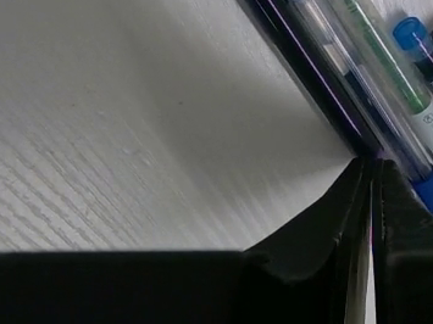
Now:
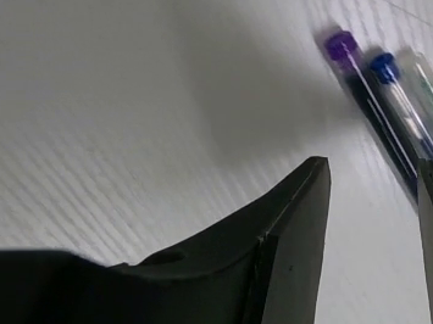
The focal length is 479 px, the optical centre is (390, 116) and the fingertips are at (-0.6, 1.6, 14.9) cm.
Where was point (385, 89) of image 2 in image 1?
[295, 5]
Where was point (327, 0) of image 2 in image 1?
out of view
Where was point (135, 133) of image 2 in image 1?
out of view
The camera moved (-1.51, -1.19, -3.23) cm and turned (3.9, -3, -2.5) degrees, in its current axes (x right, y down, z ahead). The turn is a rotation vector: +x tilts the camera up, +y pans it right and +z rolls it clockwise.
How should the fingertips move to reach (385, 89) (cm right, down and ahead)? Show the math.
Match in image 1: (295, 5)
Lens distortion: small
Without the rotation = (295, 5) rotated by (-3.9, 3, 2.5) degrees = (326, 36)
Disparity in x = 326 - 385 = -59 px
Pixels from centre = 326 - 390 = -64 px
Depth = (focal length * move right - pixels from centre * move ahead) / disparity = (479 * (-1.51) - (-64) * (-3.23)) / (-59) = (-723.29 - 206.72) / (-59) = -930.01 / (-59) = 15.8 cm
Right of the camera = (x - centre x) * depth / focal length = (385 - 390) * 15.8 / 479 = -0.2 cm
Down from the camera = (y - centre y) * depth / focal length = (89 - 116) * 15.8 / 479 = -0.9 cm
From the fingertips = (right, down, depth) - fingertips = (-0.2, -0.9, 15.8) - (-0.6, 1.6, 14.9) = (0.4, -2.5, 0.9) cm
Between the fingers? no
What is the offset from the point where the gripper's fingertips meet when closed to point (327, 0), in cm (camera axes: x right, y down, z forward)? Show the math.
Match in image 1: out of view, so can't triangulate
Estimated depth ~ 14.4 cm
Right of the camera = (x - centre x) * depth / focal length = (327 - 390) * 14.4 / 479 = -1.9 cm
Down from the camera = (y - centre y) * depth / focal length = (0 - 116) * 14.4 / 479 = -3.5 cm
From the fingertips = (right, down, depth) - fingertips = (-1.9, -3.5, 14.4) - (-0.6, 1.6, 14.9) = (-1.3, -5.1, -0.5) cm
Between the fingers? no
